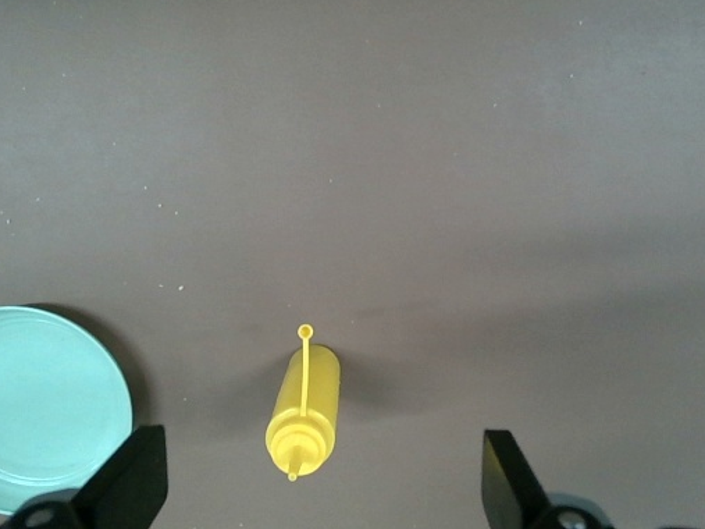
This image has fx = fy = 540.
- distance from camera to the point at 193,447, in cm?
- 52.4 cm
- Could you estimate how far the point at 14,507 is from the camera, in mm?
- 510 mm
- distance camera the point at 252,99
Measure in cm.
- 46.9 cm
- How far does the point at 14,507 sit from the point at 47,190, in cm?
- 29.5 cm
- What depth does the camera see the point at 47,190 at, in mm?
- 482 mm
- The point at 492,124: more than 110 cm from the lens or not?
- Nope
